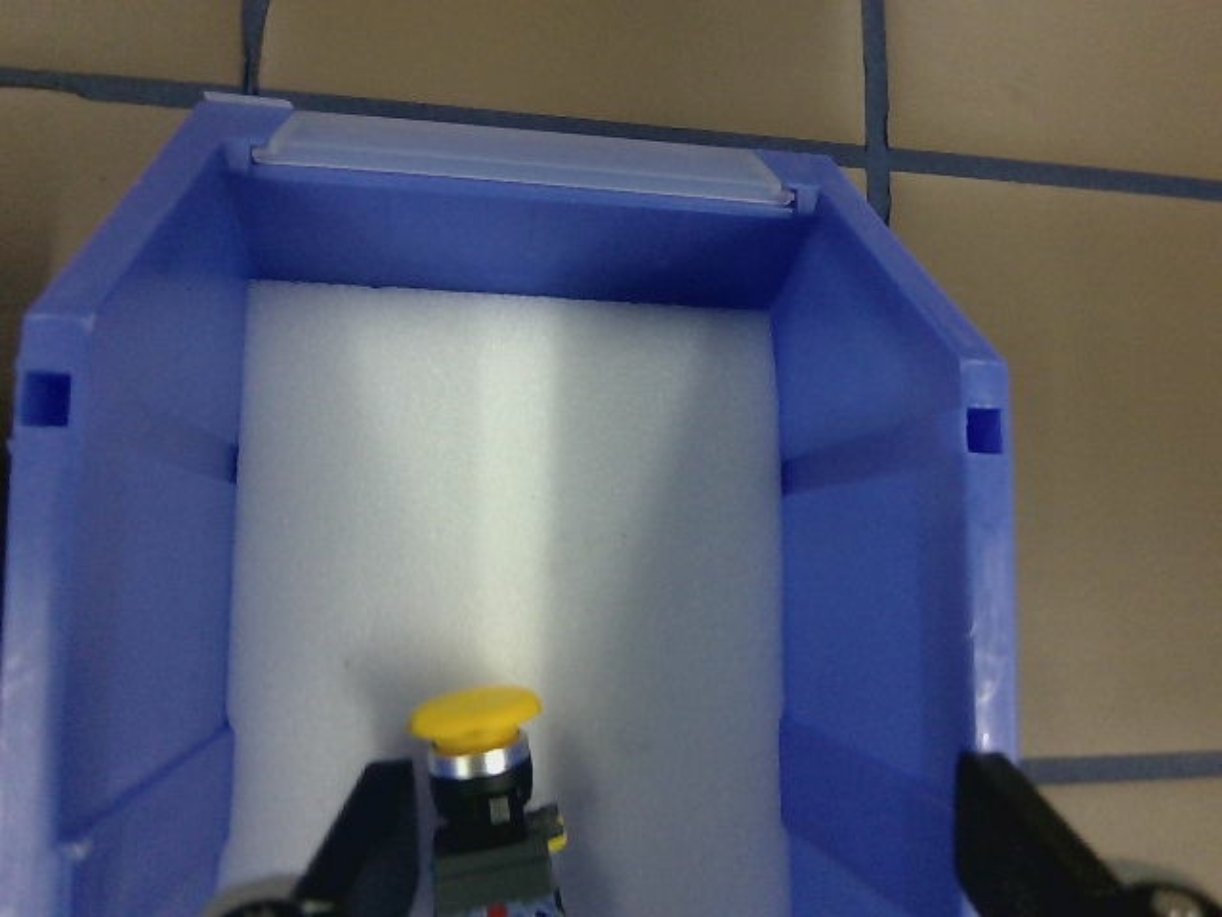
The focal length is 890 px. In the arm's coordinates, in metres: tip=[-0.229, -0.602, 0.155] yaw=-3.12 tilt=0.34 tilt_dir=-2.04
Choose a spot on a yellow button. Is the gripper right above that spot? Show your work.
Yellow button: pixel (472, 721)
Going straight down, the gripper lands at: (590, 712)
Gap right in the image ~ -0.038 m
Gap up in the image ~ 0.002 m
Image right, in the arm's axes = (cos(yaw), sin(yaw)) = (cos(-3.12), sin(-3.12)) = (-1.000, -0.022)
Image up, in the arm's axes = (-sin(yaw), cos(yaw)) = (0.022, -1.000)
Move = gap right * image right + gap up * image up = -0.038 * (-1.000, -0.022) + 0.002 * (0.022, -1.000) = (0.038, -0.001) m
New position = tip + move = (-0.229, -0.602) + (0.038, -0.001) = (-0.191, -0.603) m
Length of the move = sqrt(0.038**2 + (-0.001)**2) = 0.038 m
Lined up (within 0.02 m)? 0.038 >= 0.02, so no
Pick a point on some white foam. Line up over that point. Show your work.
White foam: pixel (499, 488)
Going straight down, the gripper lands at: (590, 712)
Gap right in the image ~ -0.029 m
Gap up in the image ~ 0.072 m
Image right, in the arm's axes = (cos(yaw), sin(yaw)) = (cos(-3.12), sin(-3.12)) = (-1.000, -0.022)
Image up, in the arm's axes = (-sin(yaw), cos(yaw)) = (0.022, -1.000)
Move = gap right * image right + gap up * image up = -0.029 * (-1.000, -0.022) + 0.072 * (0.022, -1.000) = (0.031, -0.071) m
New position = tip + move = (-0.229, -0.602) + (0.031, -0.071) = (-0.198, -0.673) m
Length of the move = sqrt(0.031**2 + (-0.071)**2) = 0.077 m
Lined up already (within 0.02 m)? 0.077 >= 0.02, so no
